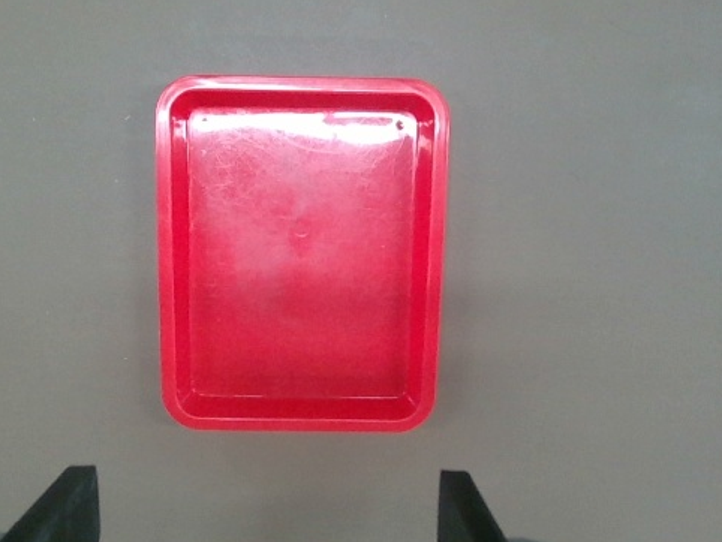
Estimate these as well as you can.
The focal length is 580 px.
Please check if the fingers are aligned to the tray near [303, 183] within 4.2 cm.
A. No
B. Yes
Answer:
A
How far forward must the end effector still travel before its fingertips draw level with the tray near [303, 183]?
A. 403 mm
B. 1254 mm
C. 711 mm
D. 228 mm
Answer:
A
